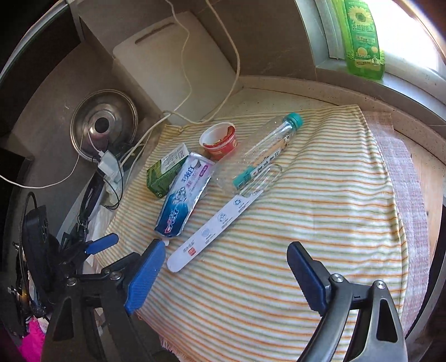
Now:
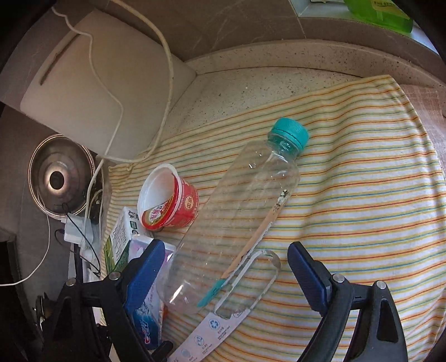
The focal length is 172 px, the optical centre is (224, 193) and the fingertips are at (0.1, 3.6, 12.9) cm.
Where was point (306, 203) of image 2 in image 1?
[296, 150]
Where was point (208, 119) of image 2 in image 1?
[249, 113]
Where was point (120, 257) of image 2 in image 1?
[171, 168]
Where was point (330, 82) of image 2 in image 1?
[323, 106]
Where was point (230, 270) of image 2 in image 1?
[257, 163]
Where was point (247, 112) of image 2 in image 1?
[274, 112]
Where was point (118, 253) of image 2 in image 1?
[168, 167]
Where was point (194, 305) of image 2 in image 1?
[232, 181]
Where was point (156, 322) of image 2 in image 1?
[188, 208]
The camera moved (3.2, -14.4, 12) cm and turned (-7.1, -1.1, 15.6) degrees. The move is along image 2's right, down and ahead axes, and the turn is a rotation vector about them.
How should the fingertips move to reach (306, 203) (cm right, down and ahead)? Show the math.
Match in image 1: (296, 150)
Lens distortion: too large to triangulate
Depth by eye ≈ 13.2 cm
Right of the camera ≈ 6.8 cm
Down from the camera ≈ 0.9 cm
Offset = (right, down, depth) - fingertips = (6.8, 0.9, 13.2) - (0.1, 3.6, 12.9) = (6.7, -2.7, 0.3) cm
Between the fingers? no
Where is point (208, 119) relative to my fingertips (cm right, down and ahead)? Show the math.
Match in image 1: (249, 113)
Lens distortion: too large to triangulate
Depth by eye ≈ 25.8 cm
Right of the camera ≈ -2.6 cm
Down from the camera ≈ -11.9 cm
Offset = (right, down, depth) - fingertips = (-2.6, -11.9, 25.8) - (0.1, 3.6, 12.9) = (-2.7, -15.5, 12.9) cm
Between the fingers? no
